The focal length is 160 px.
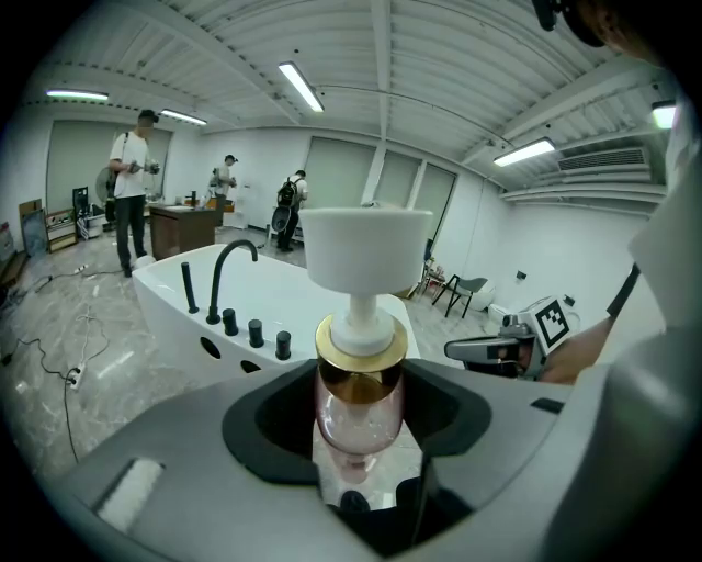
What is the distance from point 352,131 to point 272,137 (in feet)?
6.75

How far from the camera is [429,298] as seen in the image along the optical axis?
2894 mm

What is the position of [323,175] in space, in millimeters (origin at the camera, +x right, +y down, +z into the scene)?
(-718, -2514, 3531)

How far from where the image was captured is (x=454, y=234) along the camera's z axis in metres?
3.40

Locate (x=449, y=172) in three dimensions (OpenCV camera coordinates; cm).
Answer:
(220.4, -247.8, 310.8)

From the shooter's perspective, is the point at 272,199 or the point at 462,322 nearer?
the point at 462,322

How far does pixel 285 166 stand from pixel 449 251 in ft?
14.50

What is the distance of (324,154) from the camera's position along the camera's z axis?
3.38m

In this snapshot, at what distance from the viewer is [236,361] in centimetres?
48.6

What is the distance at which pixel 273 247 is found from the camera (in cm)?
313.0

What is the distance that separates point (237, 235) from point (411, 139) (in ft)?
14.13

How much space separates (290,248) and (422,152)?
143.45 inches

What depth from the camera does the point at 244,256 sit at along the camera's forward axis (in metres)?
1.07

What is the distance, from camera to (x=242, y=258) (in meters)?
1.04

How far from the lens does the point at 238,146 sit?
323.0cm

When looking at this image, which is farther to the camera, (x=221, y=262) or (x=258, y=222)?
(x=258, y=222)
